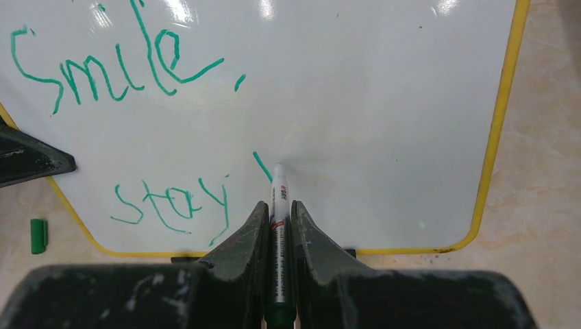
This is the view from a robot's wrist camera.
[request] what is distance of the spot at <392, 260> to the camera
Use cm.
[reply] 27.4 cm
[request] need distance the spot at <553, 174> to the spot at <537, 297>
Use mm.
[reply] 113 mm
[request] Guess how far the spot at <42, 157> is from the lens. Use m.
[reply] 0.230 m
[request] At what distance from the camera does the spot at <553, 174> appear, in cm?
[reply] 27.3 cm
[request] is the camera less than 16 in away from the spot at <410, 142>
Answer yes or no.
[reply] yes
